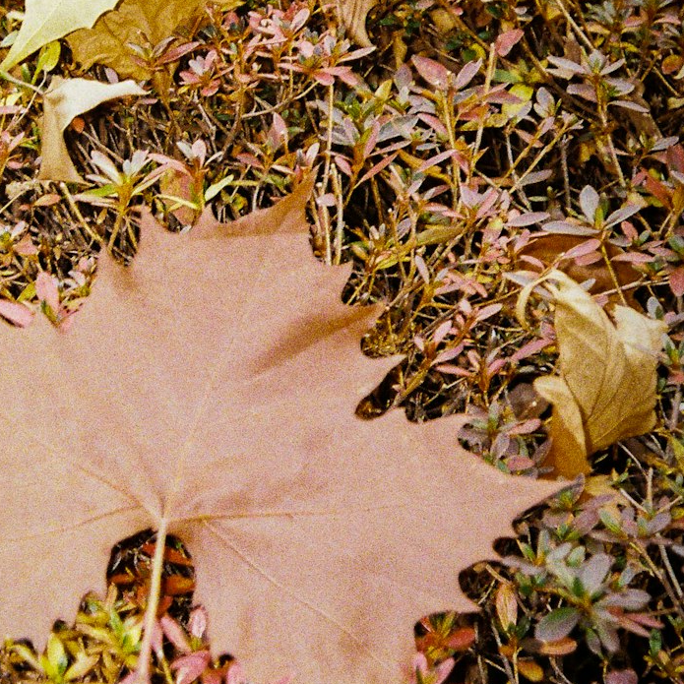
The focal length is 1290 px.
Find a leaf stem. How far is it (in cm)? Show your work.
Pixel: (152, 604)
Opposite edges: (142, 683), (163, 518)
Apparent size = √((163 − 142)² + (683 − 518)²) = 166 px
Real size ≈ 4.5 cm
Distance from the camera = focal length × real size ÷ apparent size = 1290 × 4.5 ÷ 166 = 35.0 cm
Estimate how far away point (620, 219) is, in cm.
42.9
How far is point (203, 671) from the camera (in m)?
0.351
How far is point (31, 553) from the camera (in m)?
0.347
